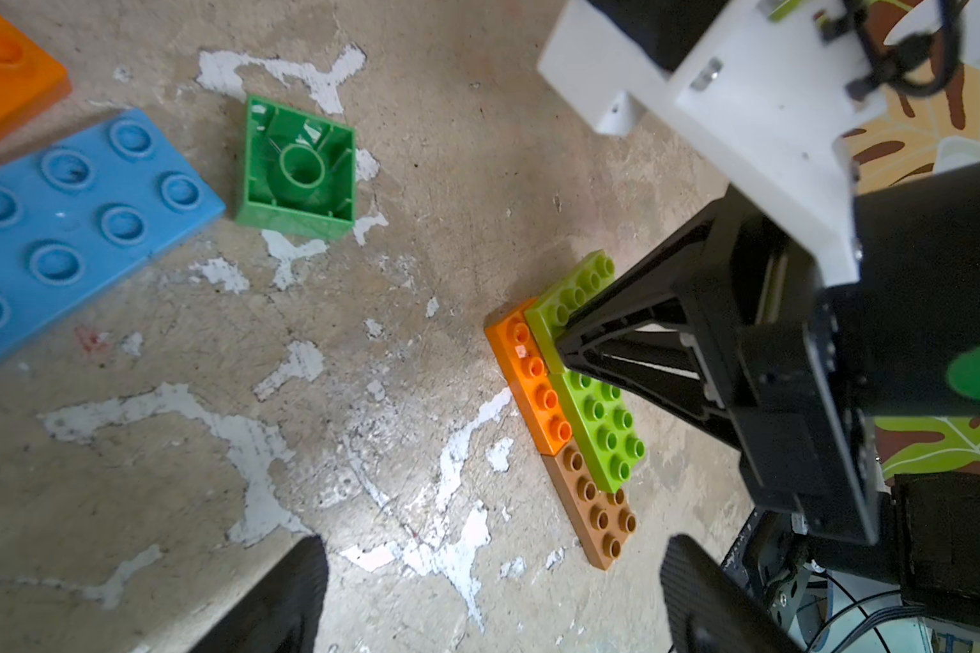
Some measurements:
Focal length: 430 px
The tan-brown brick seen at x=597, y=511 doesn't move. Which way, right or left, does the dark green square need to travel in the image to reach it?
right
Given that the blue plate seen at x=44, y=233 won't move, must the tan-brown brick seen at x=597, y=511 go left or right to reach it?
left
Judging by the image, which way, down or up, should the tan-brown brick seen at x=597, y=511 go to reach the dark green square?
up
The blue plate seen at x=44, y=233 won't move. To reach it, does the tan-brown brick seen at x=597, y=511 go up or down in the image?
up
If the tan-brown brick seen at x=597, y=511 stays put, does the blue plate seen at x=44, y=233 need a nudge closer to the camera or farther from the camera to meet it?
farther
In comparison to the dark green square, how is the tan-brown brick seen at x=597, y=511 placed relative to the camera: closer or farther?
farther
